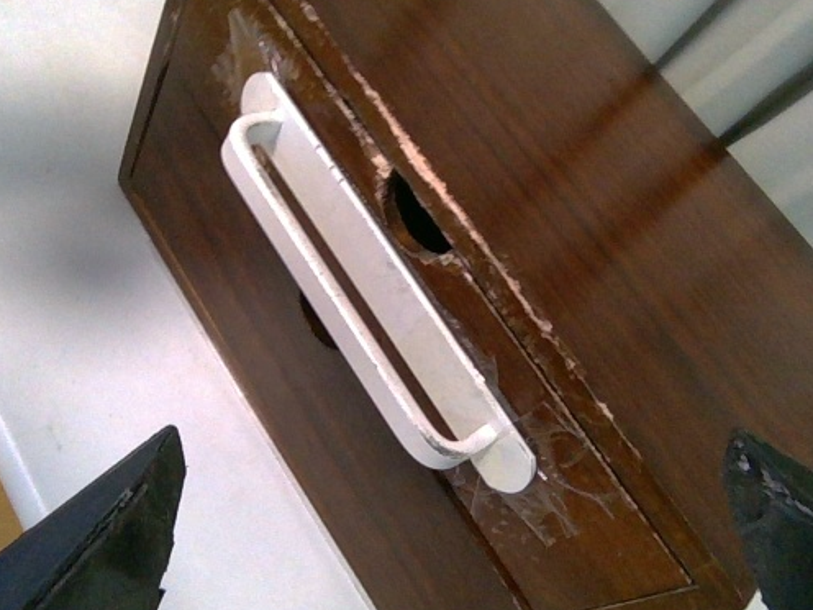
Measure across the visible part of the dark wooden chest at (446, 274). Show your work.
True span ≈ 34.0 cm
Edge pixels: (266, 431), (665, 84)
Span in the image = √((665 - 266)² + (431 - 84)²) = 529 px
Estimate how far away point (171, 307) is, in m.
0.409
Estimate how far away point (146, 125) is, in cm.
38.4
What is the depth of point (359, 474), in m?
0.332
